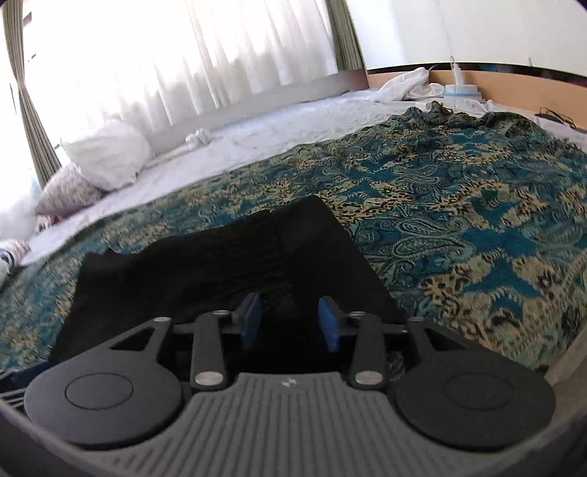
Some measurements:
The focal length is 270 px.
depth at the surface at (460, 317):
151 mm
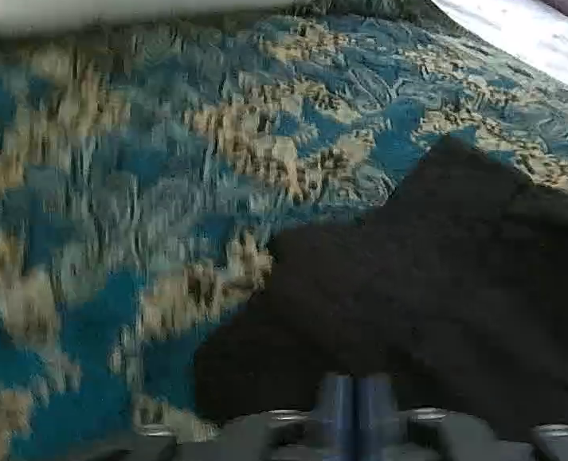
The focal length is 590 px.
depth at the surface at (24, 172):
254 mm
